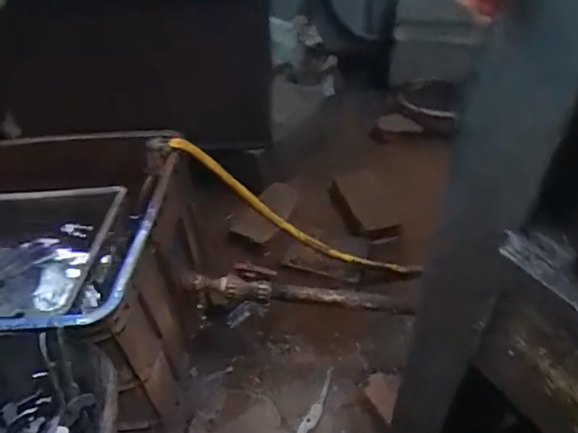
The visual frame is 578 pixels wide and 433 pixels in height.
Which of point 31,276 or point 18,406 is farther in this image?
point 31,276

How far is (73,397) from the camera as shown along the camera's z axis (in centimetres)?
71.8

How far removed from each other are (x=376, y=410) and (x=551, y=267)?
641 mm

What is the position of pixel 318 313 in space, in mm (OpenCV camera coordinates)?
(70, 228, 1193)

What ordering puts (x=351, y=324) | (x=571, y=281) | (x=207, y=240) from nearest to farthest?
(x=571, y=281) → (x=351, y=324) → (x=207, y=240)

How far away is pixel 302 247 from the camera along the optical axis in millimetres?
1263

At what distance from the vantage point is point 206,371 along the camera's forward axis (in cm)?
108.6

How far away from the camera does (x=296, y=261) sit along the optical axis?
1.274m

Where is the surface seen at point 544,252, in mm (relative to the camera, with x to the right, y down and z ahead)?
(198, 28, 392)

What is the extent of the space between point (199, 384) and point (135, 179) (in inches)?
21.41

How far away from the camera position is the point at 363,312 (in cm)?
118.3

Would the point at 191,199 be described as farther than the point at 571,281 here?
Yes

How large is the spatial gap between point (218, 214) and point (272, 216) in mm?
202

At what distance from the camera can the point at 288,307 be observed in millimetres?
1227

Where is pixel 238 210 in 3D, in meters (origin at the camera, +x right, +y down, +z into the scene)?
(-0.132, -0.015, 1.321)

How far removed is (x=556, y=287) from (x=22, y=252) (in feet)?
3.376

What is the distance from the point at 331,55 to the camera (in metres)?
2.571

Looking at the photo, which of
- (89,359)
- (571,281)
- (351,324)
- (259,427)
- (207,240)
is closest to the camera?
(571,281)

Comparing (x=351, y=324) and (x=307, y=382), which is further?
(x=351, y=324)

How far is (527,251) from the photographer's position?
1.320 ft

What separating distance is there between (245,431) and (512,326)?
0.614 meters

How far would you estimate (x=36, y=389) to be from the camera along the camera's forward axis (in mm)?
732

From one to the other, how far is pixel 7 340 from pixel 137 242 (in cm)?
22.9
